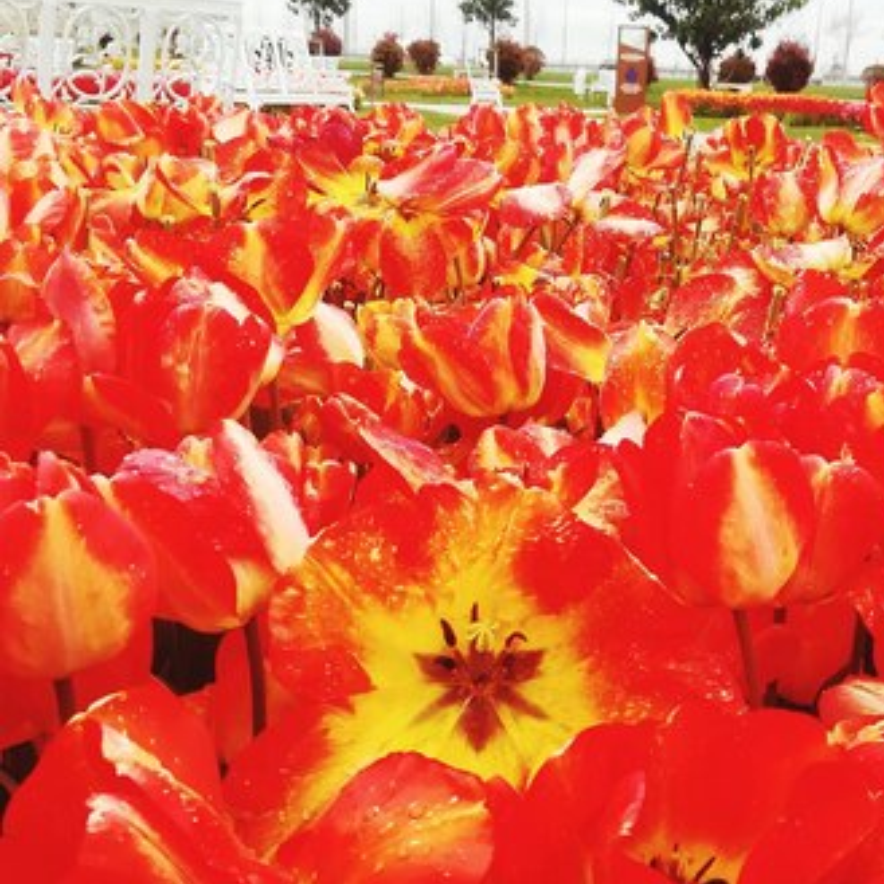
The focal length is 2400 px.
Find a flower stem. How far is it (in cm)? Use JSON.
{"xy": [256, 675], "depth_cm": 72.5}
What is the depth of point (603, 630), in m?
0.722
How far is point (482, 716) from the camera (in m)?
0.721
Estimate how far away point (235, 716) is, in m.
0.726
